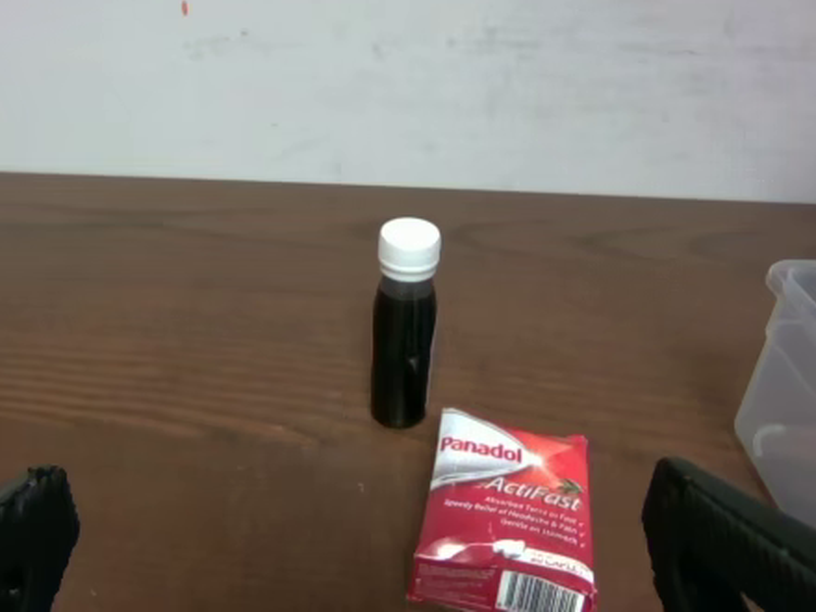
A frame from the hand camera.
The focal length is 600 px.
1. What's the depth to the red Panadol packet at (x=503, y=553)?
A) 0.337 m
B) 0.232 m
B)
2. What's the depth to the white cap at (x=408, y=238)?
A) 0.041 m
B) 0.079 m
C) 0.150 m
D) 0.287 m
D)
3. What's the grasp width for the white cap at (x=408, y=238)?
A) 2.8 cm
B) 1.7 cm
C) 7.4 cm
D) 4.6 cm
A)
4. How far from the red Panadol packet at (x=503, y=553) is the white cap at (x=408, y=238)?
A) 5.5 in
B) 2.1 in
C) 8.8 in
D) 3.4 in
A)
